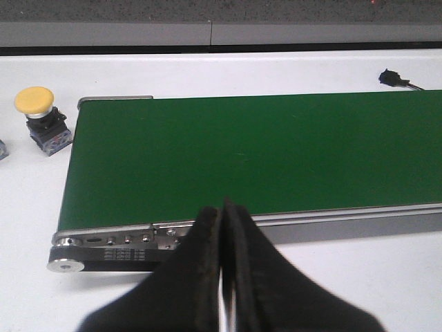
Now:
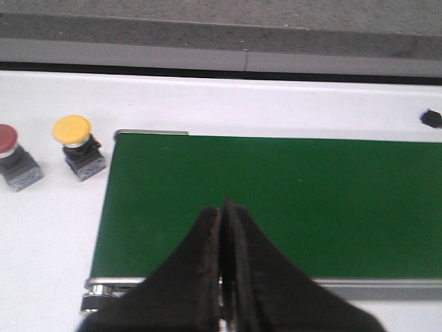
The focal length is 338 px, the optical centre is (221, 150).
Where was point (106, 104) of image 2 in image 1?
[72, 82]
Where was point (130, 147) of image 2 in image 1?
[96, 114]
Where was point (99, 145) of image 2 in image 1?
[65, 117]
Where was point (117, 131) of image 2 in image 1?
[80, 99]
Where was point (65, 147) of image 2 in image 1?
[29, 120]
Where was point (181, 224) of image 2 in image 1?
[149, 179]
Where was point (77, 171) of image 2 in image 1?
[42, 145]
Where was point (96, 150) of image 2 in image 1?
[61, 122]
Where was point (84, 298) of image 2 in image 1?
[52, 250]
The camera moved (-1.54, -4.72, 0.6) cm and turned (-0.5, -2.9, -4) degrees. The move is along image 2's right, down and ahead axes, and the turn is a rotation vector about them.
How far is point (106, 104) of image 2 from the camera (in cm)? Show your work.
Same point in image 1: (72, 82)
Lens distortion: small
Corrected for the turn = (72, 82) rotated by (0.5, 2.9, 4) degrees = (97, 71)
Parallax in y = 71 - 104 = -33 px
Pixels from centre = 71 - 150 = -79 px
Depth = (focal length * move down - pixels from centre * move ahead) / parallax = (338 * (-4.72) - (-79) * 0.6) / (-33) = (-1595.36 - (-47.4)) / (-33) = -1547.96 / (-33) = 46.9 cm
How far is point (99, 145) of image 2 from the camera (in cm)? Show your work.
Same point in image 1: (65, 117)
Lens distortion: small
Corrected for the turn = (65, 117) rotated by (0.5, 2.9, 4) degrees = (88, 105)
Parallax in y = 105 - 145 = -40 px
Pixels from centre = 105 - 150 = -45 px
Depth = (focal length * move down - pixels from centre * move ahead) / parallax = (338 * (-4.72) - (-45) * 0.6) / (-40) = (-1595.36 - (-27)) / (-40) = -1568.36 / (-40) = 39.2 cm
